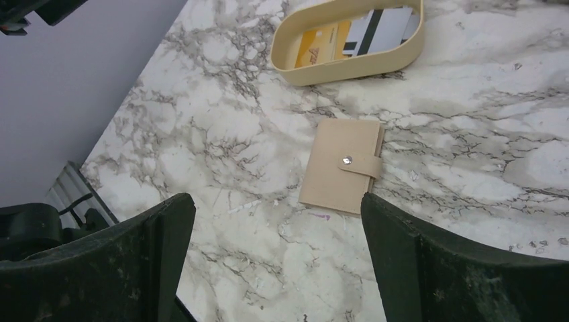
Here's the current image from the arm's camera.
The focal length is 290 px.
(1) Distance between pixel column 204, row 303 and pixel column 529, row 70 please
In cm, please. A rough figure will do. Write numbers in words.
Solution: Forty-three centimetres
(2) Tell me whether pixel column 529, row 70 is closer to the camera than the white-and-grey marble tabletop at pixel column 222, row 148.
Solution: Yes
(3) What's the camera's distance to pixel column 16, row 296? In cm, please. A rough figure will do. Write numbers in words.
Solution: Five centimetres
